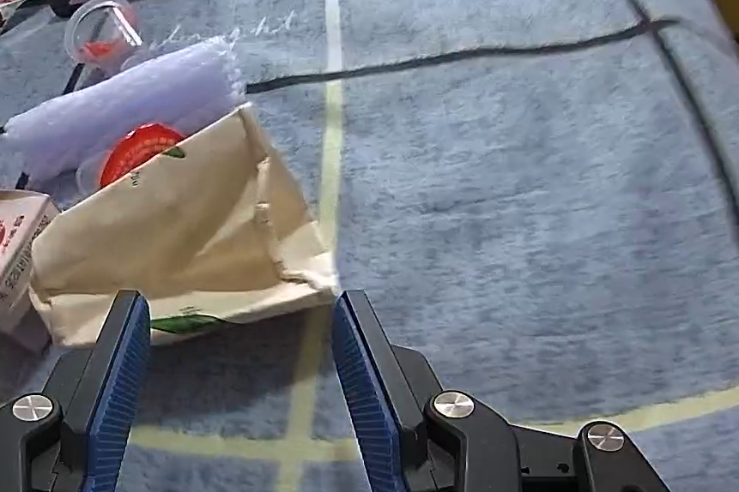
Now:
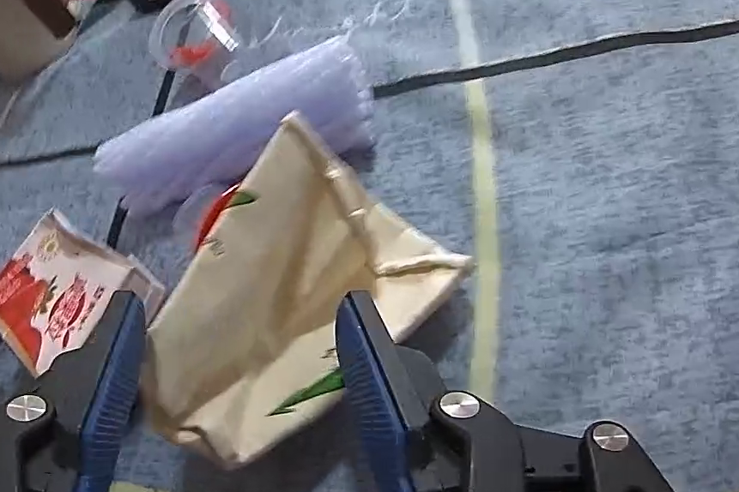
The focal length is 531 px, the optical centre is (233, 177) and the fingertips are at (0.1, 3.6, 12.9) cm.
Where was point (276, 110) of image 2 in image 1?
[161, 92]
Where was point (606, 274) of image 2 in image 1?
[430, 230]
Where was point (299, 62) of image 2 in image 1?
[184, 54]
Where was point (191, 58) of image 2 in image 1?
[98, 53]
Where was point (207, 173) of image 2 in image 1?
[97, 145]
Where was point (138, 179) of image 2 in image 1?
[39, 147]
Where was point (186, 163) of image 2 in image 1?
[81, 135]
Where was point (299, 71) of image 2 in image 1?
[182, 60]
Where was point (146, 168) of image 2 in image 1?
[47, 137]
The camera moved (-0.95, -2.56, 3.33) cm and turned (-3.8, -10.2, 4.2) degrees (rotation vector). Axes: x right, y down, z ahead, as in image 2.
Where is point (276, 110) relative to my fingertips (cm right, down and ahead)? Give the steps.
Match in image 1: (161, 92)
Lens distortion: small
Without the rotation = (161, 92) rotated by (3.8, 10.2, -4.2) degrees = (248, 58)
Disparity in y = 58 - 110 = -52 px
Pixels from centre = 58 - 177 = -119 px
Depth = (focal length · move down - pixels from centre · move ahead) / disparity = (531 · (-2.56) - (-119) · 3.33) / (-52) = (-1359.36 - (-396.27)) / (-52) = -963.09 / (-52) = 18.5 cm
Right of the camera = (x - centre x) · depth / focal length = (276 - 233) · 18.5 / 531 = 1.5 cm
Down from the camera = (y - centre y) · depth / focal length = (110 - 177) · 18.5 / 531 = -2.3 cm
From the fingertips = (right, down, depth) - fingertips = (1.5, -2.3, 18.5) - (0.1, 3.6, 12.9) = (1.4, -5.9, 5.6) cm
Between the fingers? no
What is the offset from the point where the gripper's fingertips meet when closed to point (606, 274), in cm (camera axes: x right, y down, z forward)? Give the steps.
Match in image 1: (430, 230)
Lens distortion: too large to triangulate
Estimated depth ≈ 11.8 cm
Right of the camera ≈ 10.3 cm
Down from the camera ≈ 2.7 cm
From the fingertips = (right, down, depth) - fingertips = (10.3, 2.7, 11.8) - (0.1, 3.6, 12.9) = (10.2, -0.9, -1.1) cm
Between the fingers? no
